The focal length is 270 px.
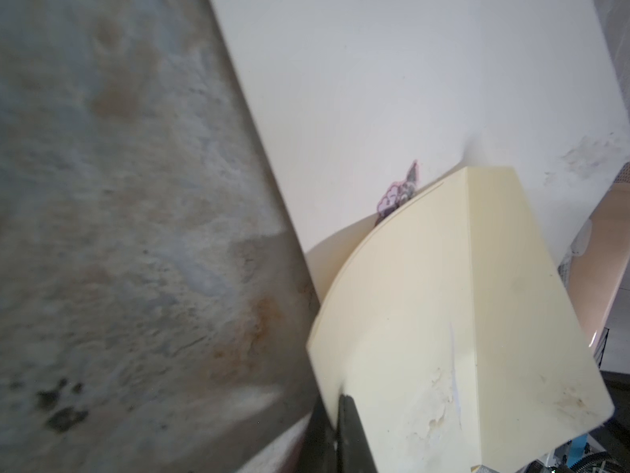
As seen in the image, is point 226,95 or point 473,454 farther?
point 473,454

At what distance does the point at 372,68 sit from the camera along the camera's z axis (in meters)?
0.078

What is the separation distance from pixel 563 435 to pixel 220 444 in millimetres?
174

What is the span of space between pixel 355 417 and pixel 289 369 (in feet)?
0.081

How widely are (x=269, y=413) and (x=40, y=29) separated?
9.9cm

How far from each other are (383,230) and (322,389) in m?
0.053

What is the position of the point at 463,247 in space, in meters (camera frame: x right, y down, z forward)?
(0.072, 0.005, 0.125)

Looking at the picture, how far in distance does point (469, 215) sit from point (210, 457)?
0.131 m

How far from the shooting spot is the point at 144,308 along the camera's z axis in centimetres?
6.3

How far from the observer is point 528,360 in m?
0.130

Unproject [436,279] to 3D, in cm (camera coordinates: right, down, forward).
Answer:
(5.5, 1.9, 11.8)

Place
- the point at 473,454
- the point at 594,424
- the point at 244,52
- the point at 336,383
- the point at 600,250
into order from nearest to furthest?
the point at 244,52 < the point at 336,383 < the point at 594,424 < the point at 473,454 < the point at 600,250

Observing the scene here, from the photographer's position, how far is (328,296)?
0.280 ft

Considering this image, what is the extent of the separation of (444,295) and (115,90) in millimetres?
133

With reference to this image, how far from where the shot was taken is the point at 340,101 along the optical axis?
7.5 centimetres

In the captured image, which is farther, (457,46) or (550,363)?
(550,363)

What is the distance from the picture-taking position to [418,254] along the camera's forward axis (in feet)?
0.350

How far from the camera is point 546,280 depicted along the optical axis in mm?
113

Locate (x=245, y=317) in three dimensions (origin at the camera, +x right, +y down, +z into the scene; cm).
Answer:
(-2.0, 2.2, 7.6)

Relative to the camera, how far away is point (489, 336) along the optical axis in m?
0.140

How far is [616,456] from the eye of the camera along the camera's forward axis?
0.120 m

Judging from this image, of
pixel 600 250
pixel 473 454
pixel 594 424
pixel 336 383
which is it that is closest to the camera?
pixel 336 383

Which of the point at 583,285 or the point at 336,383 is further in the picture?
the point at 583,285
